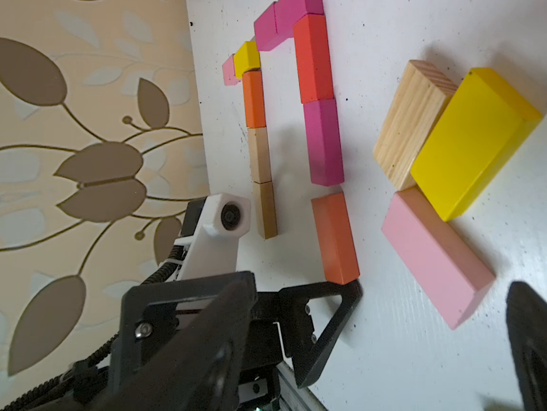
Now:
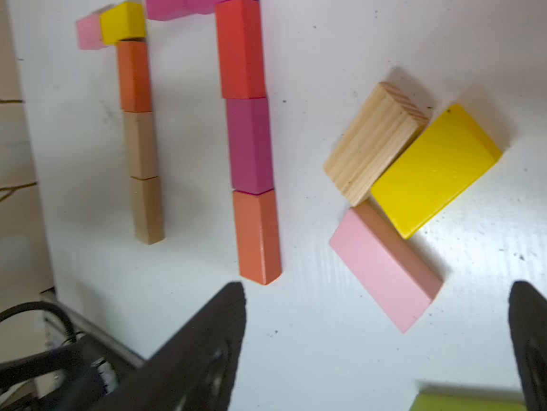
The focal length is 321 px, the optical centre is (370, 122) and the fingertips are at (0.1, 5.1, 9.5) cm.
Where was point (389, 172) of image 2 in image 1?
[425, 149]
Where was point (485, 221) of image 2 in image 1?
[534, 200]
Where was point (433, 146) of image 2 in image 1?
[462, 115]
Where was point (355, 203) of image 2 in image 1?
[399, 187]
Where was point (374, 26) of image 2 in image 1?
[408, 9]
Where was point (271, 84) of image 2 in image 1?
[337, 86]
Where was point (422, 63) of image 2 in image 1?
[453, 33]
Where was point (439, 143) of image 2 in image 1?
[466, 111]
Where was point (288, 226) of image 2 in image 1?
[356, 219]
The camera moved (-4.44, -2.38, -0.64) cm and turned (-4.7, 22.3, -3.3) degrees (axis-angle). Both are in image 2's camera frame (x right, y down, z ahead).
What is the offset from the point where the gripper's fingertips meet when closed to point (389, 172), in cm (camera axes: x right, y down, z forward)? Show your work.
In image 1: (425, 149)
Lens distortion: small
Corrected for the turn = (425, 149) rotated by (4.7, -22.3, 3.3) degrees = (298, 122)
Parallax in x = 298 - 389 = -91 px
Pixels from centre = 298 - 370 = -72 px
Depth = (focal length · move right - pixels from centre · move ahead) / parallax = (321 · (-4.44) - (-72) · (-0.64)) / (-91) = (-1425.24 - 46.08) / (-91) = -1471.32 / (-91) = 16.2 cm
Right of the camera = (x - centre x) · depth / focal length = (389 - 370) · 16.2 / 321 = 1.0 cm
Down from the camera = (y - centre y) · depth / focal length = (172 - 122) · 16.2 / 321 = 2.5 cm
From the fingertips = (right, down, depth) - fingertips = (1.0, 2.5, 16.2) - (0.1, 5.1, 9.5) = (0.9, -2.6, 6.7) cm
Between the fingers? no
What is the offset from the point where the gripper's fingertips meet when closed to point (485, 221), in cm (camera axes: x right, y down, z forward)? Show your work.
In image 1: (534, 200)
Lens distortion: small
Corrected for the turn = (534, 200) rotated by (4.7, -22.3, 3.3) degrees = (392, 171)
Parallax in x = 392 - 485 = -93 px
Pixels from centre = 392 - 370 = 22 px
Depth = (focal length · move right - pixels from centre · move ahead) / parallax = (321 · (-4.44) - 22 · (-0.64)) / (-93) = (-1425.24 - (-14.08)) / (-93) = -1411.16 / (-93) = 15.2 cm
Right of the camera ≈ 5.5 cm
Down from the camera ≈ 4.4 cm
From the fingertips = (right, down, depth) - fingertips = (5.5, 4.4, 15.2) - (0.1, 5.1, 9.5) = (5.4, -0.7, 5.7) cm
Between the fingers? no
